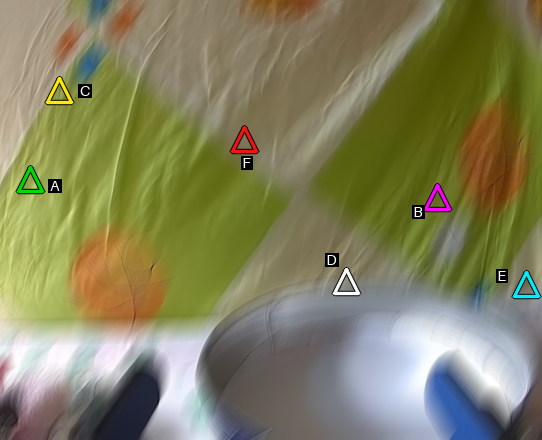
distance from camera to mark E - 40.8 cm
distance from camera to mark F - 36.5 cm
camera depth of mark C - 34.3 cm
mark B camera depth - 39.9 cm
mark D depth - 42.1 cm
